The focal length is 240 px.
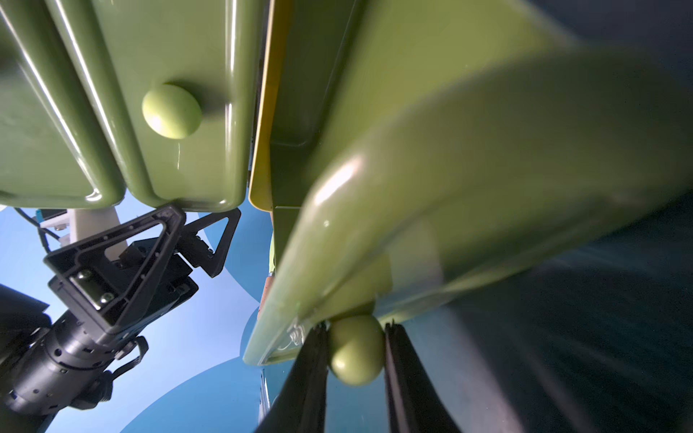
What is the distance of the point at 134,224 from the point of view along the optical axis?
0.557 ft

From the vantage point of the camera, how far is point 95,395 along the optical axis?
0.222m

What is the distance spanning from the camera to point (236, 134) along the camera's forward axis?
14.4 cm

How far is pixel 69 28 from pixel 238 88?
0.191ft

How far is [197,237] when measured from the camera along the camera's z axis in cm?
27.0

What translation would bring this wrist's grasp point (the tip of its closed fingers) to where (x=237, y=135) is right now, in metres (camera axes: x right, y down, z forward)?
(-0.065, -0.089, 0.049)

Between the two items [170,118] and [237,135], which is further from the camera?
[237,135]

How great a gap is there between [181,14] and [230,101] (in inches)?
1.50

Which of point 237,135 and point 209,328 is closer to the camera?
point 237,135

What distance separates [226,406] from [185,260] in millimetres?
595

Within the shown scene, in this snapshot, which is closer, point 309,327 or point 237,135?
point 309,327

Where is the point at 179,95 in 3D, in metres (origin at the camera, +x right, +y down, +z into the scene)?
(-0.075, -0.047, 0.110)

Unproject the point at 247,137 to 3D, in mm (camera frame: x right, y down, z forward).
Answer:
(-61, -39, 150)

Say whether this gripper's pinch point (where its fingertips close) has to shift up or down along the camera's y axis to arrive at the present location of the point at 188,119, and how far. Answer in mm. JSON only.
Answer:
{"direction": "up", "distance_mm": 88}

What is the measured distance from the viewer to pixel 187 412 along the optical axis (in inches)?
23.67

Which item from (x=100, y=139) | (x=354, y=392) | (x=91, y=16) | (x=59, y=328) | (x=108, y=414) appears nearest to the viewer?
(x=91, y=16)

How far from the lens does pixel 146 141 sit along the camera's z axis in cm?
13.8

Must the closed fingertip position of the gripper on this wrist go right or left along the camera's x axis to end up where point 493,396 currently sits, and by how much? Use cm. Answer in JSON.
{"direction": "right", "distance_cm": 5.0}

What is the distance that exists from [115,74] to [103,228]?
11.9 cm

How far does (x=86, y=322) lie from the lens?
15.9 cm

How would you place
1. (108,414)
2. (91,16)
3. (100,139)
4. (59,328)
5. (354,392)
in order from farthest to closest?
1. (108,414)
2. (59,328)
3. (354,392)
4. (100,139)
5. (91,16)

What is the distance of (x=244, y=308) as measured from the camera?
0.655 meters

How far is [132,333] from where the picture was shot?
0.195 metres

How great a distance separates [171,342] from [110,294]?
22.18 inches

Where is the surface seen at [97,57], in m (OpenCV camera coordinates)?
(-0.102, -0.056, 0.099)

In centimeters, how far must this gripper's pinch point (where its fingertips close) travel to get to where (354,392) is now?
10.0
